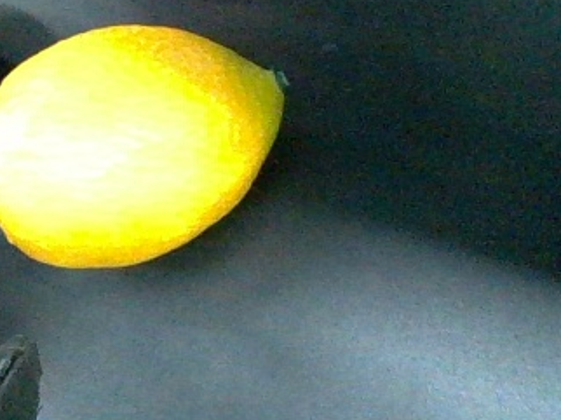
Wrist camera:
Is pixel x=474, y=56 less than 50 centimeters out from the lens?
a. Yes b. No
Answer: a. Yes
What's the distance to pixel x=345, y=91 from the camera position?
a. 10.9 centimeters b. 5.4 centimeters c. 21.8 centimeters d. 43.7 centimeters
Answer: c. 21.8 centimeters
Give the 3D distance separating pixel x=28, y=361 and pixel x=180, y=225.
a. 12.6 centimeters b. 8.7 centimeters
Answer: b. 8.7 centimeters
